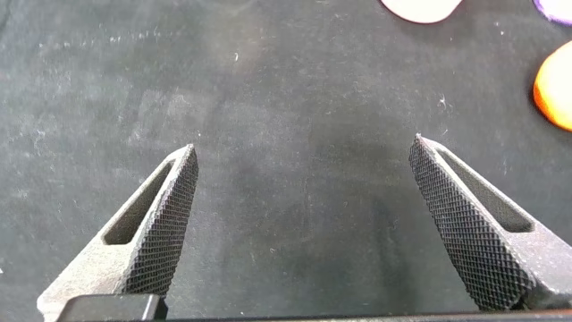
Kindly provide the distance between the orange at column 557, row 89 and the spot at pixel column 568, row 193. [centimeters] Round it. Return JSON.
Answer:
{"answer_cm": 8}
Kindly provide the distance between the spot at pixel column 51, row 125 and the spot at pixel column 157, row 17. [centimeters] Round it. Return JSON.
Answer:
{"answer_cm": 12}
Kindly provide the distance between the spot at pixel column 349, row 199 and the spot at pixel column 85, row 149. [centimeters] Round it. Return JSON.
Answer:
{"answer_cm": 17}
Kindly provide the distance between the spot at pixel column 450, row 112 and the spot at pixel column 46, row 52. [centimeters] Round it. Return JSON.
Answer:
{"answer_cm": 31}
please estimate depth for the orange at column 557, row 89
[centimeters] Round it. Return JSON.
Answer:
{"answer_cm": 23}
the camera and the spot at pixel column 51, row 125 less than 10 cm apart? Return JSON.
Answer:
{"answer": false}
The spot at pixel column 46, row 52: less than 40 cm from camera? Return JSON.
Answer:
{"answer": true}
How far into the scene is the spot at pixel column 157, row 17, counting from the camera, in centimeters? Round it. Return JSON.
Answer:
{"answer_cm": 24}
